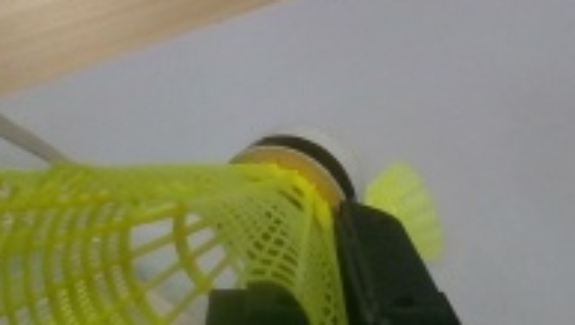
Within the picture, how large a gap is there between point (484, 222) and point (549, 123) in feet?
0.386

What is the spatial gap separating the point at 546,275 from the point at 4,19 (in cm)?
42.3

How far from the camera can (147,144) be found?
42.0 centimetres

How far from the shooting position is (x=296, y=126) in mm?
457

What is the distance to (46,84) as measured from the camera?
426mm

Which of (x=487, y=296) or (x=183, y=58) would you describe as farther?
(x=183, y=58)

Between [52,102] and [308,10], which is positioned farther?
[308,10]

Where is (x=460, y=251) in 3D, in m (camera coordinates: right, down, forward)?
(0.114, 0.060, 0.432)

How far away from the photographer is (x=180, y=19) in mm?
513

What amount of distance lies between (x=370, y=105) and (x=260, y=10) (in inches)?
4.47

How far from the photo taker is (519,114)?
0.514 metres

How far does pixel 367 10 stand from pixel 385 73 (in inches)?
2.51

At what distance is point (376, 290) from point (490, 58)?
1.613ft

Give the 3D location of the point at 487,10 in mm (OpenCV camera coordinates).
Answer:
(169, -128, 570)

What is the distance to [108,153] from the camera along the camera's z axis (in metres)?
0.410

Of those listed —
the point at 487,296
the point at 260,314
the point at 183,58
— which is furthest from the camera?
the point at 183,58

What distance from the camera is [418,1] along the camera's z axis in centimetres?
55.6

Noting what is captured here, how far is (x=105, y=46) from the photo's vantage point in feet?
1.574

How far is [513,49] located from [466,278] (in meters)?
0.224

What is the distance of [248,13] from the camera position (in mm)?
503

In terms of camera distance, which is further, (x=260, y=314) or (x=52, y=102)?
(x=52, y=102)

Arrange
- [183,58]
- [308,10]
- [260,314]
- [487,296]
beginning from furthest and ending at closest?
[308,10] → [183,58] → [487,296] → [260,314]

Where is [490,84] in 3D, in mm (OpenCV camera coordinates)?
(159, -60, 523)
